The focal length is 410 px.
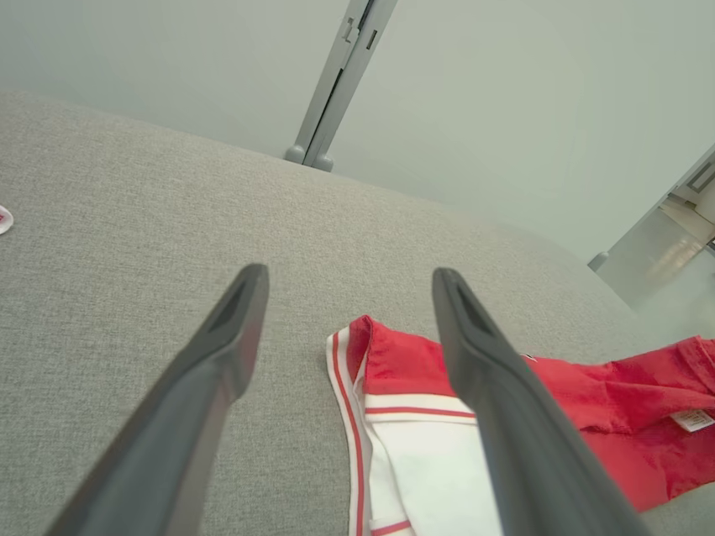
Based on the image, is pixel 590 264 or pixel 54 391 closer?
pixel 54 391

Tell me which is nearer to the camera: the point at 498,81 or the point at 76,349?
the point at 76,349

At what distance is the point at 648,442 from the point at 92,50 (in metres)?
0.916

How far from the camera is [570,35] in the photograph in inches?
32.47

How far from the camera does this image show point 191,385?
0.227ft

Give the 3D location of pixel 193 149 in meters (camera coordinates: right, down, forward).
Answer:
(-0.173, -0.125, 0.421)

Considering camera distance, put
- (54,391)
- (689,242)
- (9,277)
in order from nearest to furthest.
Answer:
(54,391) < (9,277) < (689,242)

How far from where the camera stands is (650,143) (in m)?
1.047

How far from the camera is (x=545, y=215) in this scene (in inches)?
44.95

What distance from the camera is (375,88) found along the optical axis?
0.813 meters

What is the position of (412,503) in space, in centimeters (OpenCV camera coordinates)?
(3.1, 13.5, 23.7)

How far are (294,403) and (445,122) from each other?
2.598 feet

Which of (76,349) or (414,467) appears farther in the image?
(414,467)

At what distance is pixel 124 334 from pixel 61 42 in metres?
0.665

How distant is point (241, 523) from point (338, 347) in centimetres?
11.5

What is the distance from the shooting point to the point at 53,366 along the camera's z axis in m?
0.203

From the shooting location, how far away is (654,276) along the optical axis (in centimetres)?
249.9

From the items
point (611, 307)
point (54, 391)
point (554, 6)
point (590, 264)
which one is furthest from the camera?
point (590, 264)

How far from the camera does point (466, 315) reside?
9.1cm

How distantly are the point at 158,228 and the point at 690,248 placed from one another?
173.17 inches

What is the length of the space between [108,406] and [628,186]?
1.300 m

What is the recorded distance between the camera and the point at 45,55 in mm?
628

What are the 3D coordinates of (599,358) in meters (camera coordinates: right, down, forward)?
(0.271, 0.101, 0.469)
